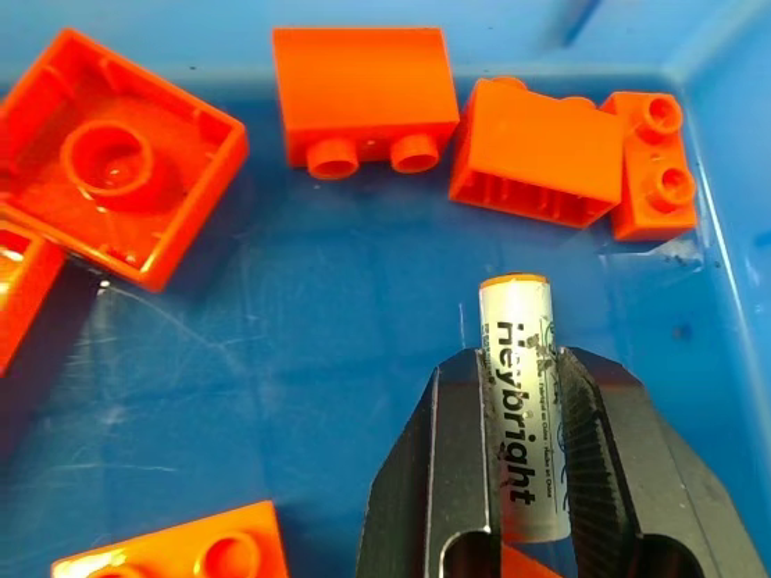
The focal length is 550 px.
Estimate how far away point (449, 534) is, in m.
0.06
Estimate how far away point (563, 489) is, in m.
0.10
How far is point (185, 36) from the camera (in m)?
0.11
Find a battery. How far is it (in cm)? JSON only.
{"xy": [523, 403], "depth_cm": 10.1}
